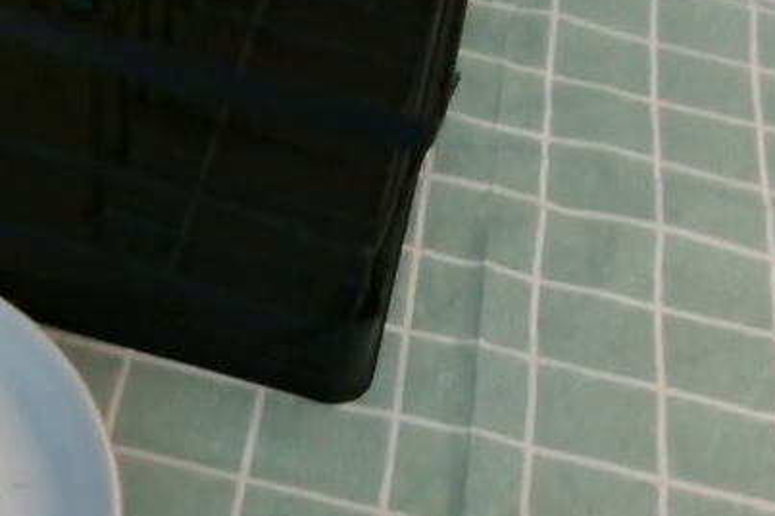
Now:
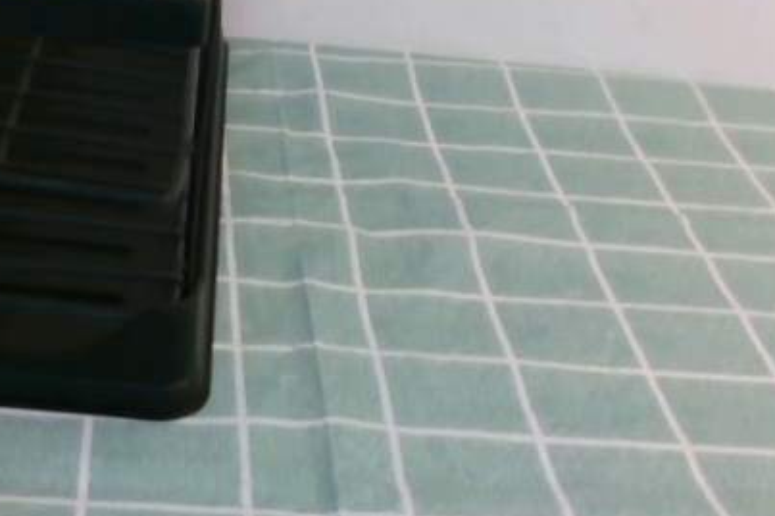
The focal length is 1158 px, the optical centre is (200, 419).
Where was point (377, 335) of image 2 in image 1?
[540, 339]
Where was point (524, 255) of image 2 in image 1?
[707, 260]
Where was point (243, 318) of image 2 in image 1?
[418, 298]
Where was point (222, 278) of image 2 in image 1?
[407, 247]
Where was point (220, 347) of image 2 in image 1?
[390, 329]
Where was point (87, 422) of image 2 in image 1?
[260, 394]
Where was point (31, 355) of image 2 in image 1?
[223, 333]
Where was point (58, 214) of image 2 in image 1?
[269, 164]
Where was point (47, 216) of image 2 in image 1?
[258, 165]
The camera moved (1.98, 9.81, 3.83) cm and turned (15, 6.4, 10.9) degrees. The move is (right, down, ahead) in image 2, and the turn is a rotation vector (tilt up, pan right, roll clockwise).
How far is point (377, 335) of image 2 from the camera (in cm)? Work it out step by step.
In image 1: (540, 339)
Lens distortion: small
Corrected for the turn = (540, 339) rotated by (-15, -6.4, -10.9) degrees = (414, 591)
Parallax in y = 591 − 335 = 256 px
Pixels from centre = 591 − 419 = 172 px
Depth = (focal length × move down − pixels from centre × move ahead) / parallax = (1158 × 9.81 − 172 × 3.83) / 256 = (11359.98 − 658.76) / 256 = 10701.22 / 256 = 41.8 cm
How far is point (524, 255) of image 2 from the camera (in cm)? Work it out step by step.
In image 1: (707, 260)
Lens distortion: small
Corrected for the turn = (707, 260) rotated by (-15, -6.4, -10.9) degrees = (546, 487)
Parallax in y = 487 − 255 = 232 px
Pixels from centre = 487 − 419 = 68 px
Depth = (focal length × move down − pixels from centre × move ahead) / parallax = (1158 × 9.81 − 68 × 3.83) / 232 = (11359.98 − 260.44) / 232 = 11099.54 / 232 = 47.8 cm
